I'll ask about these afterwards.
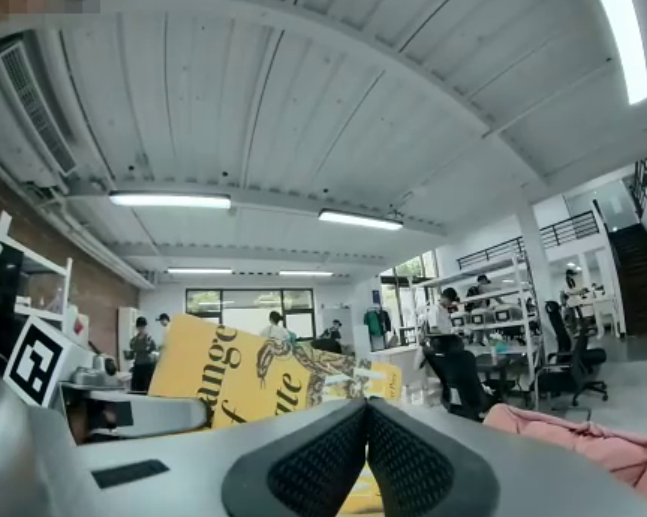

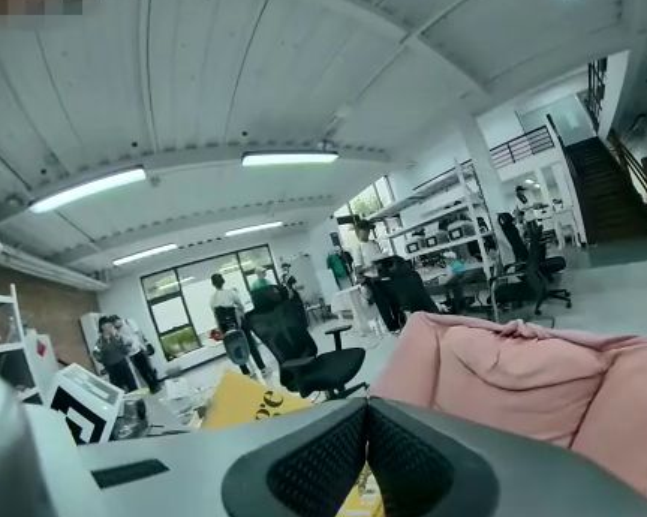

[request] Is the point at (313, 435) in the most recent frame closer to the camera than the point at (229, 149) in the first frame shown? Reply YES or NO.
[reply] YES
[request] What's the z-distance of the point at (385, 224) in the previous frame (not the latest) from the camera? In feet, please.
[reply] ~9.3 feet
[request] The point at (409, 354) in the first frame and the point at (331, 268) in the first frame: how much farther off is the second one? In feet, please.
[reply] ~5.6 feet
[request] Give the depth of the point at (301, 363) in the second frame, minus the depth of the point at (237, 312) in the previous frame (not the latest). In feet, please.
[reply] -11.8 feet
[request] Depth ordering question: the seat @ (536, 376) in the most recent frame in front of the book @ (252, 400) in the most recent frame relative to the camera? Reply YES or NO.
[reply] NO
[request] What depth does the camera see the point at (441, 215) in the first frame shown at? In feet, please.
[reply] ~11.0 feet
